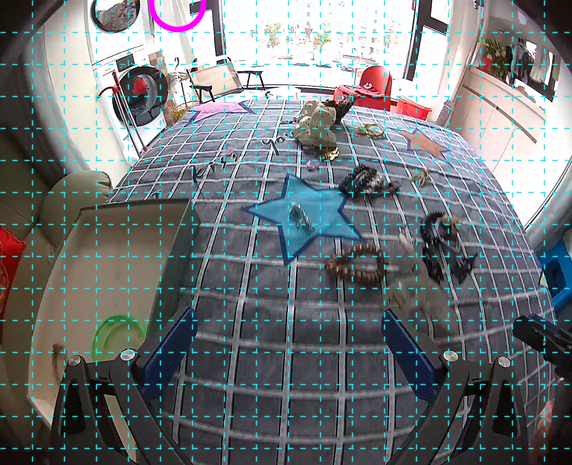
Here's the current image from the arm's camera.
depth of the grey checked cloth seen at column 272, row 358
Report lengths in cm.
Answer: 15.7 cm
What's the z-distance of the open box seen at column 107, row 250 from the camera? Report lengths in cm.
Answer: 20.8 cm
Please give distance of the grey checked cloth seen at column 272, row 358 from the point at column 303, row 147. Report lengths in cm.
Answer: 29.2 cm
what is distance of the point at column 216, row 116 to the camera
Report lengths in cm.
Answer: 42.3 cm
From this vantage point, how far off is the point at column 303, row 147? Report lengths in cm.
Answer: 31.9 cm
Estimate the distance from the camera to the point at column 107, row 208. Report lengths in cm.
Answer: 21.7 cm
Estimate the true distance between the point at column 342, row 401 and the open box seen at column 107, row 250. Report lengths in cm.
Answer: 29.9 cm
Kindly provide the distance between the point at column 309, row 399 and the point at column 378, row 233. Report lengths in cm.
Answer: 17.8 cm
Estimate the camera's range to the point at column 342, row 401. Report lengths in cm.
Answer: 13.6 cm
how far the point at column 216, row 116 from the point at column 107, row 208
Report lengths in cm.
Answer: 32.8 cm
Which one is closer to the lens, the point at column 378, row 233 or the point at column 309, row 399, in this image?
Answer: the point at column 309, row 399
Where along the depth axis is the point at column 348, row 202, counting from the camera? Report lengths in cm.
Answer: 25.4 cm
